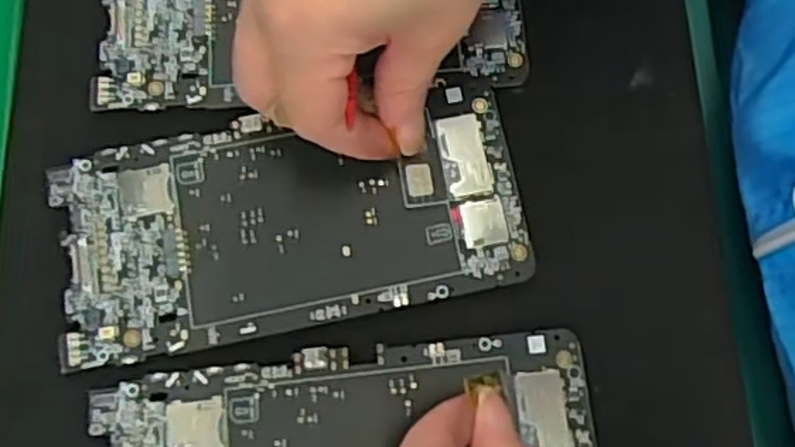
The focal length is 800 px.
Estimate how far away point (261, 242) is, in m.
0.271
